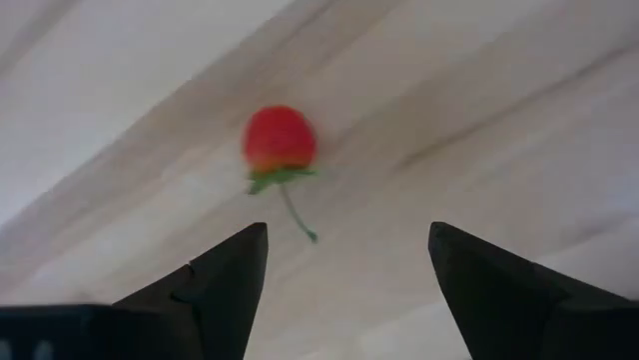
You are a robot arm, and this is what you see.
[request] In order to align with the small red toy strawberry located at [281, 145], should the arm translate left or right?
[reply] left
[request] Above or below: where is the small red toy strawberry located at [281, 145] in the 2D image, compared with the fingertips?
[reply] above
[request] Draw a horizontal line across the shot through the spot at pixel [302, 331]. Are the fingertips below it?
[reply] no
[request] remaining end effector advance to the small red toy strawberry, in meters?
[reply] 0.017
